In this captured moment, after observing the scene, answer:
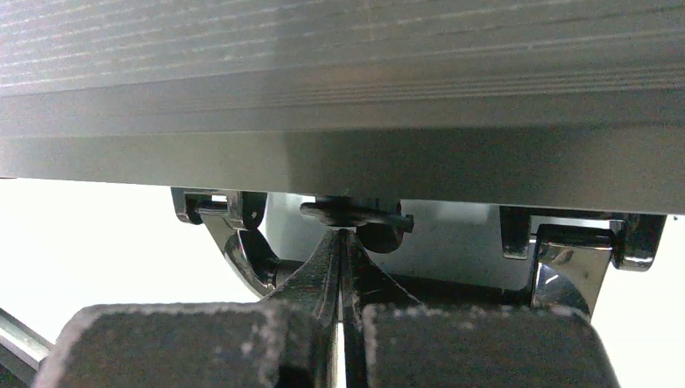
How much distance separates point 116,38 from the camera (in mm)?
80

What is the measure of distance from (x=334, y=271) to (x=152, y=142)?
0.054 m

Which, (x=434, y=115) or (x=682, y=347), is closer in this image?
(x=434, y=115)

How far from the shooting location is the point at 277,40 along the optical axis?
0.063 metres

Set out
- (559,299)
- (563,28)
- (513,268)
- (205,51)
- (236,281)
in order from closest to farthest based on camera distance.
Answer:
(563,28) → (205,51) → (559,299) → (513,268) → (236,281)

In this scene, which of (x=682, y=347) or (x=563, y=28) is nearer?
(x=563, y=28)

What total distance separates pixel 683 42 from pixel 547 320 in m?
0.037

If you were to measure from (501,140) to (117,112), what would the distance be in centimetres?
7.6

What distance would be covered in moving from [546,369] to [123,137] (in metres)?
0.083

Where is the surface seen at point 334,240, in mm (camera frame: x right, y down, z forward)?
(-3, 16, 129)

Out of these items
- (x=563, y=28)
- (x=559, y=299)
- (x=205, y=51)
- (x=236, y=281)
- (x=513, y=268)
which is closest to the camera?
(x=563, y=28)

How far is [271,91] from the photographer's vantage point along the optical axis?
6.4 centimetres

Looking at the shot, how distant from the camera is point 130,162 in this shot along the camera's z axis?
84 mm

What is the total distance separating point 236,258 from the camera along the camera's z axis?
15.8 cm

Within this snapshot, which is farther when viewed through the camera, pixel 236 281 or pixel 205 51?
pixel 236 281

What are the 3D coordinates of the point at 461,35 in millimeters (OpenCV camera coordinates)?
(16, -22, 52)

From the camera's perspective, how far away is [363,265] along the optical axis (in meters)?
0.104

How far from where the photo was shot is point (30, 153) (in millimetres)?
100

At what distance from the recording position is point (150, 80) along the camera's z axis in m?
0.076

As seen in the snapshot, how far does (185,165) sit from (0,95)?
0.217 feet

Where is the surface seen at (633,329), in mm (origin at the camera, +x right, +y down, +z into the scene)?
(99, 46, 126)

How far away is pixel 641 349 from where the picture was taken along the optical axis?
0.411ft

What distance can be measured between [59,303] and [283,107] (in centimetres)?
28.5
